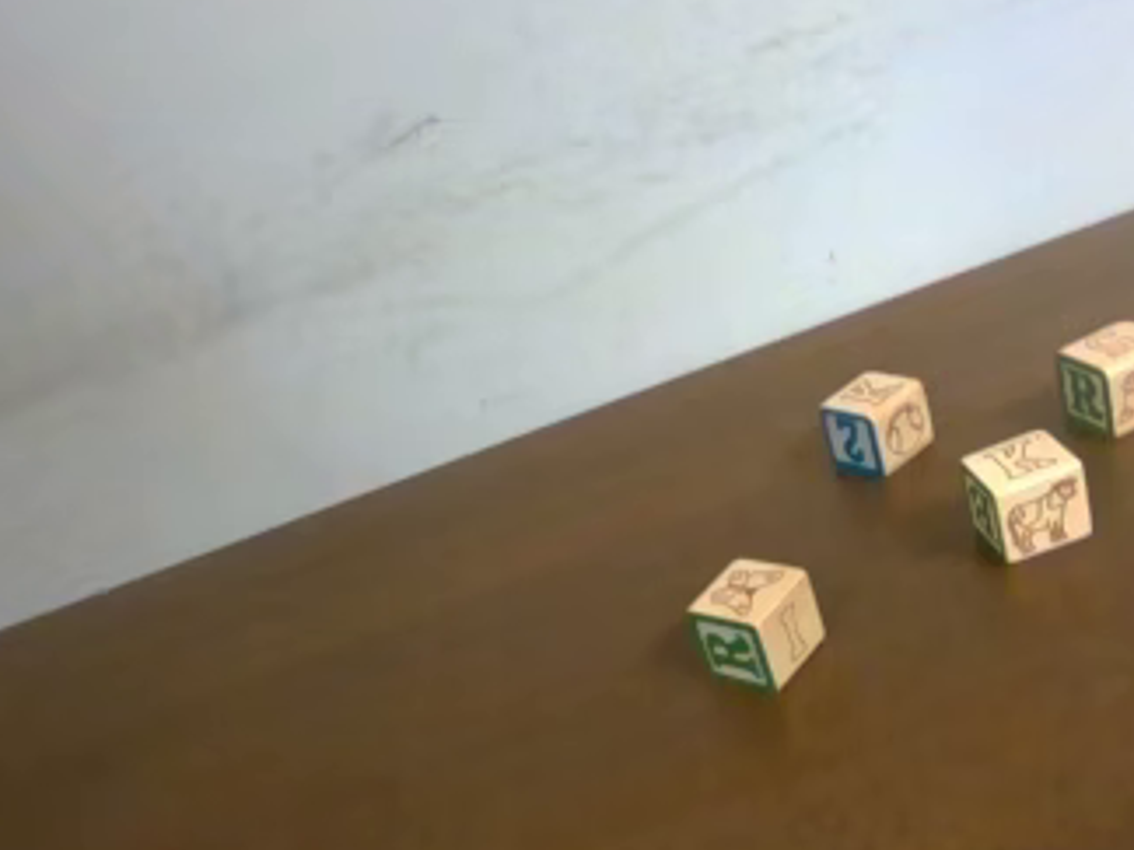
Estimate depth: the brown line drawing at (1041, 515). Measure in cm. Somewhere near 38.1 centimeters.
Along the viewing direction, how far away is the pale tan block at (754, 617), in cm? Its depth is about 36.6 centimeters.
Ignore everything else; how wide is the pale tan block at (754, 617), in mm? roughly 46 millimeters
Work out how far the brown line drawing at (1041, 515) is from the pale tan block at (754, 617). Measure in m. Somewhere around 0.105 meters.
